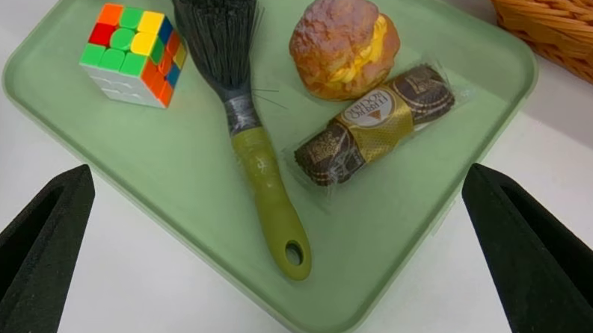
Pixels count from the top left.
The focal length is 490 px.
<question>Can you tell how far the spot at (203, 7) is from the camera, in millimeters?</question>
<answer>329 mm.</answer>
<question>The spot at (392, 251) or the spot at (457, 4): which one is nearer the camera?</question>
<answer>The spot at (392, 251) is nearer the lens.</answer>
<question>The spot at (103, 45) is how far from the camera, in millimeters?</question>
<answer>The camera is 360 mm from the spot at (103, 45).</answer>
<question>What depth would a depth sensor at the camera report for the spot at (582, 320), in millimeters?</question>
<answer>Roughly 77 mm.</answer>
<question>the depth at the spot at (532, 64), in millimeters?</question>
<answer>Close to 375 mm.</answer>
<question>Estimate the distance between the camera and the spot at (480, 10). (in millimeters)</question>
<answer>About 406 mm.</answer>
